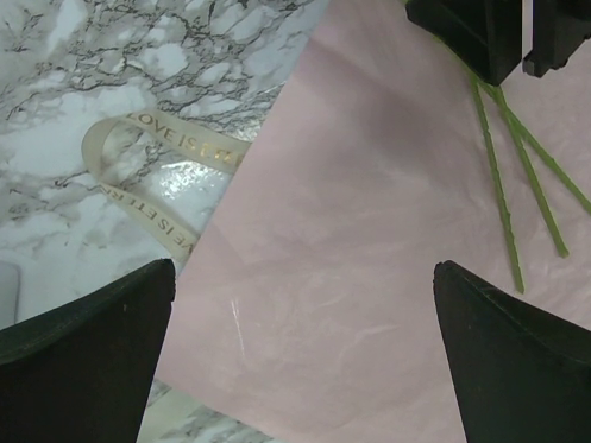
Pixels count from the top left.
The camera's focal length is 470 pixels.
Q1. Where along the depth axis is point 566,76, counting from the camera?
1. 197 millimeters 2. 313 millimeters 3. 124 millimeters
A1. 2.

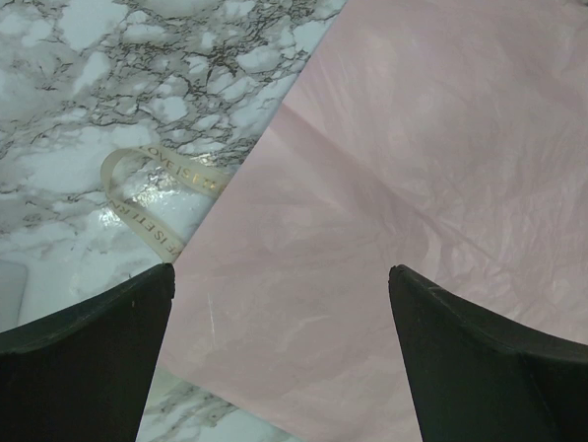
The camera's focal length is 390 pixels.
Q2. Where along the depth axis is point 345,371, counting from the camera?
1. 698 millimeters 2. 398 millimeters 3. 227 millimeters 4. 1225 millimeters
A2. 2.

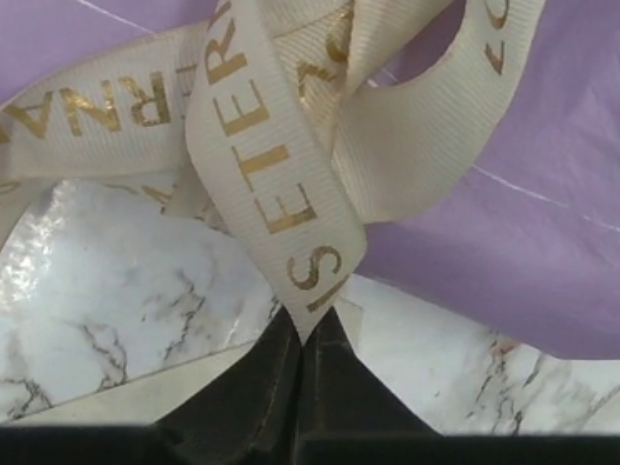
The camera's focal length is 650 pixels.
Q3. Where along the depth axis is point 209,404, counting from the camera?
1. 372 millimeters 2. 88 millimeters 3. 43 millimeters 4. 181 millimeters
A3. 2.

